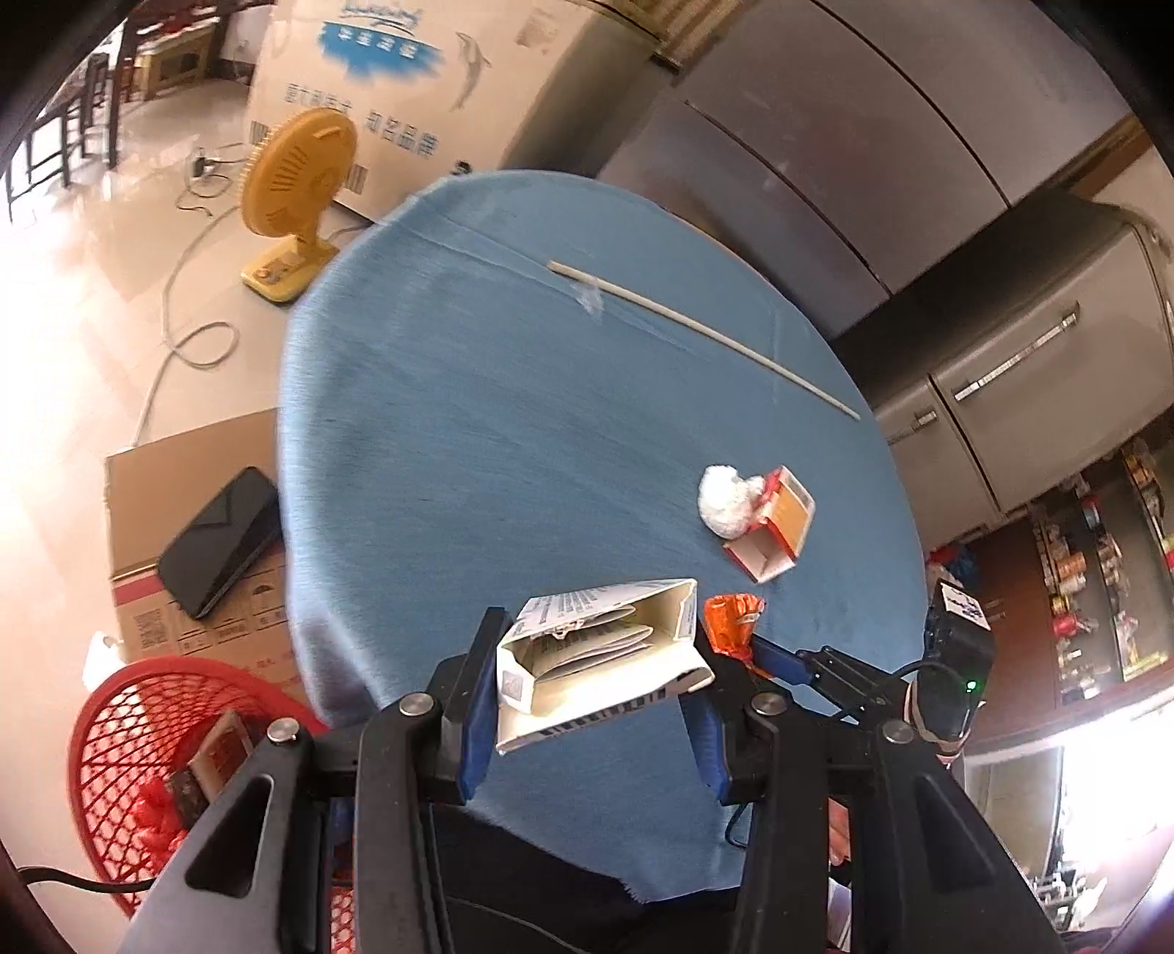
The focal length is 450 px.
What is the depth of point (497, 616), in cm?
10.8
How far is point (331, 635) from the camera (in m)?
0.202
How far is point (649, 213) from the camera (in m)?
0.555
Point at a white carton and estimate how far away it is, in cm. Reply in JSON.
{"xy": [585, 657], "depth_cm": 9.0}
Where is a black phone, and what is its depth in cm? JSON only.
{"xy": [238, 525], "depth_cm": 30.5}
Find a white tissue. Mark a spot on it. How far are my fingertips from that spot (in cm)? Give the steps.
Where the fingertips would meet: pixel (585, 620), depth ≈ 13.1 cm
White tissue: pixel (727, 501), depth ≈ 31.8 cm
Forward = object depth − fingertip depth = 31.8 − 13.1 = 18.7 cm
Right of the fingertips ≈ 10.4 cm
Down from the fingertips ≈ -3.6 cm
Total distance = √(forward² + right² + down²) = √(18.7² + 10.4² + (-3.6)²) = 21.7 cm
